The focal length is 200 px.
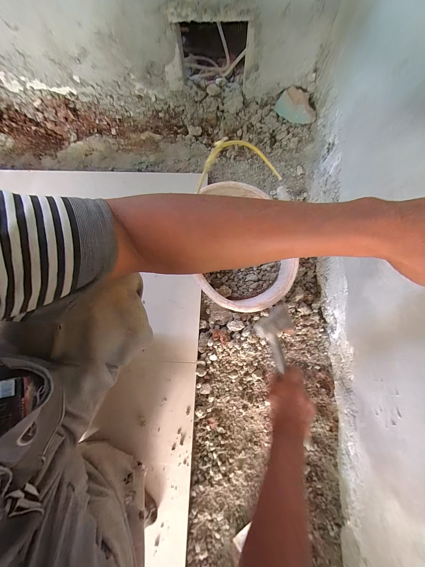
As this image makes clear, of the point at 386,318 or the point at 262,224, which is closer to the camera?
the point at 262,224

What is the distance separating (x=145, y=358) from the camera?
21.60 inches

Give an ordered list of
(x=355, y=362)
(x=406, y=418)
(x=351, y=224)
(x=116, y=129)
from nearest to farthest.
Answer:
(x=351, y=224), (x=406, y=418), (x=355, y=362), (x=116, y=129)

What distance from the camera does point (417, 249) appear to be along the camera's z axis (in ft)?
0.510

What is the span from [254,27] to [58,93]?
0.696 meters

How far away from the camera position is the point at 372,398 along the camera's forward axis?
37.0 cm

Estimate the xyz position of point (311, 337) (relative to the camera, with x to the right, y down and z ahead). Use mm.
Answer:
(269, 146, 552)

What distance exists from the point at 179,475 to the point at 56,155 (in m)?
1.084

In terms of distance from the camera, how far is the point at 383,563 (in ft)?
1.107

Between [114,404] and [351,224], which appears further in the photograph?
[114,404]

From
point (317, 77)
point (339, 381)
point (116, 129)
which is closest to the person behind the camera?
point (339, 381)

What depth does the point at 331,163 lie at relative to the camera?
544 mm

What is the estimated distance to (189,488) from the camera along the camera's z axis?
475 millimetres

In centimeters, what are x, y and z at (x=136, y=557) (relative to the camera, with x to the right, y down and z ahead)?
(-10.3, 37.3, 27.8)

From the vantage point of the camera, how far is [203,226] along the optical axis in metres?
0.185

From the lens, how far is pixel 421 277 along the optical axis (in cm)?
16.3

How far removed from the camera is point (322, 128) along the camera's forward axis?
622mm

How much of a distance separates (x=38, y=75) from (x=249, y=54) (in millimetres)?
721

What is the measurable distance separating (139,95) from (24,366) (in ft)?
3.165

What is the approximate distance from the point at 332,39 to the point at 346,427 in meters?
1.002

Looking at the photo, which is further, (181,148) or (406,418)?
(181,148)

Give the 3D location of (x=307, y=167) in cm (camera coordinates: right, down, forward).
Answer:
(31.2, -38.1, 66.9)

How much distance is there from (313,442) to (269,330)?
0.357m
